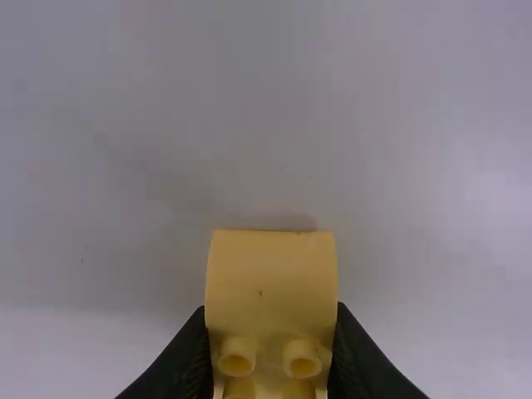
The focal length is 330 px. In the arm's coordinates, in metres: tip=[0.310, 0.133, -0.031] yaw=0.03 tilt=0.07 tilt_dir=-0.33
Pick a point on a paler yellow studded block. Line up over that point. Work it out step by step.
Paler yellow studded block: at (272, 286)
Spot straight below the gripper: (269, 322)
Offset right in the picture ≈ 0.001 m
Offset up in the picture ≈ 0.021 m
Picture right, in the arm's axes = (cos(yaw), sin(yaw)) = (cos(0.03), sin(0.03)) = (1.000, 0.030)
Picture up, in the arm's axes = (-sin(yaw), cos(yaw)) = (-0.030, 1.000)
Move = offset right × picture right + offset up × picture up = 0.001 × (1.000, 0.030) + 0.021 × (-0.030, 1.000) = (0.000, 0.021) m
Goal = tip + move = (0.310, 0.133) + (0.000, 0.021) = (0.310, 0.154) m
Length of the move = √(0.000² + 0.021²) = 0.021 m
Already lined up (within 0.02 m)? 0.021 ≥ 0.02, so no
